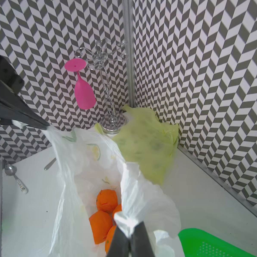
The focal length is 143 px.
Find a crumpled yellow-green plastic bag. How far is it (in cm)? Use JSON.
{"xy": [147, 146], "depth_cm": 62.5}
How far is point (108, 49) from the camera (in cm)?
64.7
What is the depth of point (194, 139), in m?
0.535
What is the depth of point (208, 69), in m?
0.399
